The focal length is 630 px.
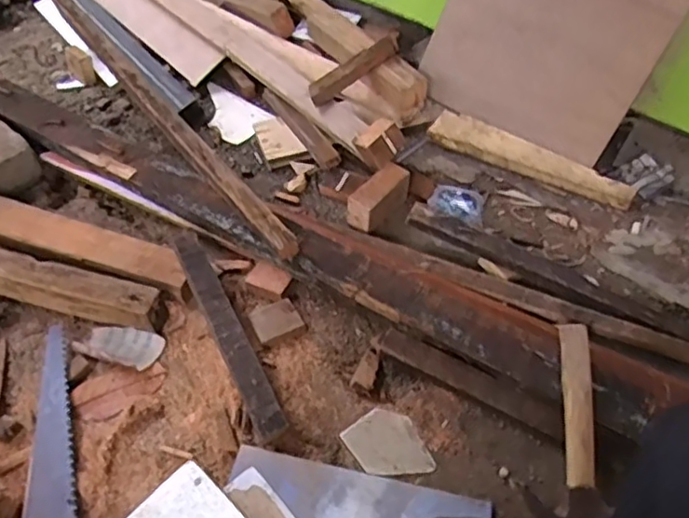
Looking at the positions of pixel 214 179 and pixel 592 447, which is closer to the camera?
pixel 592 447

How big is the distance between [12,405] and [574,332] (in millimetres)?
668

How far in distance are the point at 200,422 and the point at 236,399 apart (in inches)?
1.93

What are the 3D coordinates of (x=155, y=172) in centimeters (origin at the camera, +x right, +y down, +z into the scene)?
(-27.0, -12.3, 90.3)

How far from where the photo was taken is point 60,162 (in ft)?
3.20

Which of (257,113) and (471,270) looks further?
(257,113)

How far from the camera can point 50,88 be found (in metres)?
1.16

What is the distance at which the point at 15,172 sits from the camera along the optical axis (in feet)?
3.06

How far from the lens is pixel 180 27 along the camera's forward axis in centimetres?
113.1

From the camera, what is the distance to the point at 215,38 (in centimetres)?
108.4

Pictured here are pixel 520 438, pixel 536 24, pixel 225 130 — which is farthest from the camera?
pixel 225 130

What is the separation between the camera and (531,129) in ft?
3.35

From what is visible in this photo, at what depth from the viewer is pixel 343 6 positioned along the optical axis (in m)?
1.23

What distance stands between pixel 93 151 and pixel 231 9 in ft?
1.35

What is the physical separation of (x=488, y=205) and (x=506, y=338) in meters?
0.29

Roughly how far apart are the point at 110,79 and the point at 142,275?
477 millimetres

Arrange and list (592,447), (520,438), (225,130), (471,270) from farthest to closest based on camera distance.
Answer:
(225,130) → (471,270) → (520,438) → (592,447)

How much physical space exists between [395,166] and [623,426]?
0.46m

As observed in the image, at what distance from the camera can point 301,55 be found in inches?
43.42

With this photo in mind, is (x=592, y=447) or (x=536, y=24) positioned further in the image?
(x=536, y=24)

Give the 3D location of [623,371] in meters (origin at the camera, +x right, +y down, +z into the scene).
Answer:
(0.322, 0.130, 0.728)

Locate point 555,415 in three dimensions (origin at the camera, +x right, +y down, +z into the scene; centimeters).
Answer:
(23.6, 17.4, 70.6)

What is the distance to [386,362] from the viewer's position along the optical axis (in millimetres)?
806
